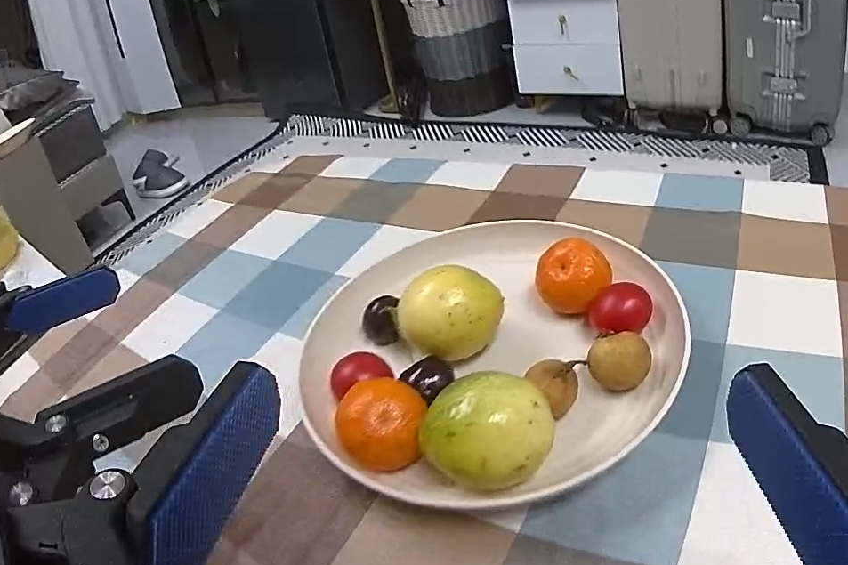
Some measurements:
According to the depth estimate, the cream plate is twenty-six centimetres from the camera.
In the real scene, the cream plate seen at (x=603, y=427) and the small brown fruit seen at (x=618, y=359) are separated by four centimetres, point to point.
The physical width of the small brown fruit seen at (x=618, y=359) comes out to three centimetres.
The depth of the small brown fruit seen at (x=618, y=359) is twenty-seven centimetres.
